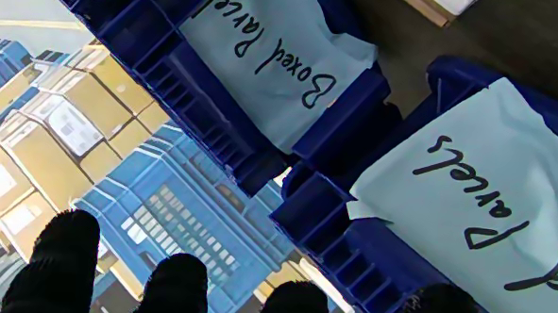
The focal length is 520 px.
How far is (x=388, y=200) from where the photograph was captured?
0.287 m

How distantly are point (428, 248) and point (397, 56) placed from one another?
6.31 inches

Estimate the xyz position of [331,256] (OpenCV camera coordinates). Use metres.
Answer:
(0.024, 0.050, 0.284)

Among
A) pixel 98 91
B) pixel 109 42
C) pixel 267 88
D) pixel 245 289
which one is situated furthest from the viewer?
pixel 98 91

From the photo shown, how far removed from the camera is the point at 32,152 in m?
0.555

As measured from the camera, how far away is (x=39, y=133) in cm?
56.4

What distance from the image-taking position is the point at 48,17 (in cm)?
61.5

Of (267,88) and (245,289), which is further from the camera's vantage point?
(245,289)

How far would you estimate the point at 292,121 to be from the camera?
0.386 metres

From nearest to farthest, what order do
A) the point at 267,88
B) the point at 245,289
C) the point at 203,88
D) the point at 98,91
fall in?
the point at 203,88
the point at 267,88
the point at 245,289
the point at 98,91

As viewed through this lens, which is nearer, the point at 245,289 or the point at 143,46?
the point at 143,46

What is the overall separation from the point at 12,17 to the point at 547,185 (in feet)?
1.999

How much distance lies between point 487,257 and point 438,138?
0.060 metres

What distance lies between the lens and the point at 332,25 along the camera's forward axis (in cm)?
36.9

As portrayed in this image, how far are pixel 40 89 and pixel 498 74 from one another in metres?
0.493

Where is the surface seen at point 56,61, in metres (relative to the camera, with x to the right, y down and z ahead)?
(-0.275, -0.117, 0.596)

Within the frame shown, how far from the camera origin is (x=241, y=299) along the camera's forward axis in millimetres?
522

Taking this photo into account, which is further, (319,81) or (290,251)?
(290,251)

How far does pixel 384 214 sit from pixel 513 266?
55mm

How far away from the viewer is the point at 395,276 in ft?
0.871

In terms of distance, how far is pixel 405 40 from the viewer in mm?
361

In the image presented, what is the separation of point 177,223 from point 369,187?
29.8cm

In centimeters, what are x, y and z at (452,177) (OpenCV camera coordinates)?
(8.2, 0.9, 28.9)
